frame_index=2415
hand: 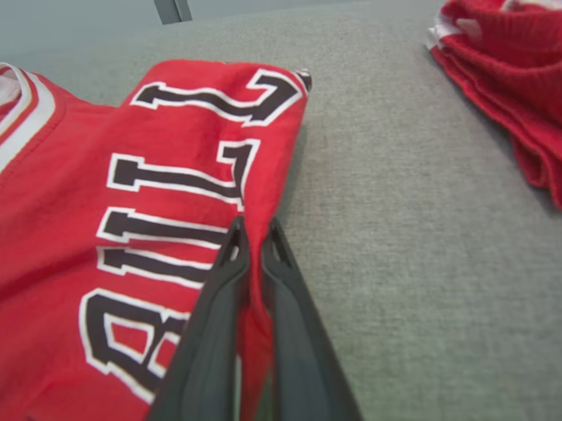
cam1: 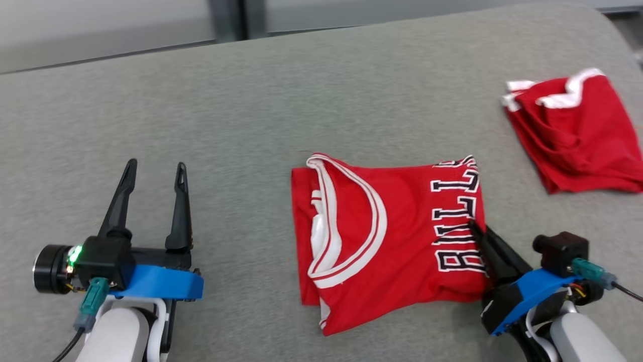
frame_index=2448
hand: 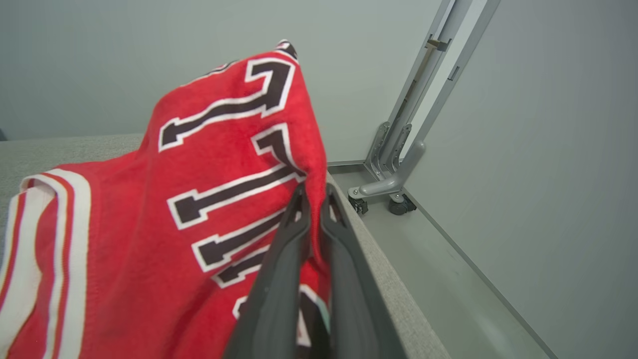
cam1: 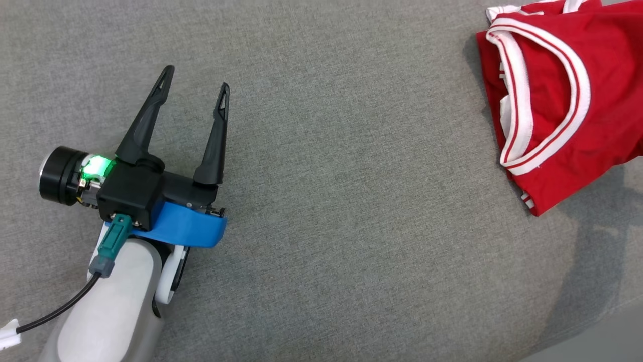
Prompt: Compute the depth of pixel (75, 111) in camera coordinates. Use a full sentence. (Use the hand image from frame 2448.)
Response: By my estimate, pixel (75, 111) is 47.2 cm from the camera.

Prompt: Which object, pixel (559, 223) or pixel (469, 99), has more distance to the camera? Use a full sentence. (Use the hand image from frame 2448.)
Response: Between pixel (559, 223) and pixel (469, 99), the more distant from the lens is pixel (469, 99).

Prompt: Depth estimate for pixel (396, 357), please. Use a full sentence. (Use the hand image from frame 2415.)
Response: From the lens, pixel (396, 357) is about 9.7 cm away.

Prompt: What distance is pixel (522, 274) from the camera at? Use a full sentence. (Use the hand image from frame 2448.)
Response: The camera depth at pixel (522, 274) is 55.4 cm.

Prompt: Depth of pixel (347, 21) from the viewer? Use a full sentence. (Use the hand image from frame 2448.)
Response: Pixel (347, 21) sits 55.9 cm from the camera.

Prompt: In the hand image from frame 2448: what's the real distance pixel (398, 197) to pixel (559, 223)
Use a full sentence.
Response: Between pixel (398, 197) and pixel (559, 223), the distance is 40.1 cm.

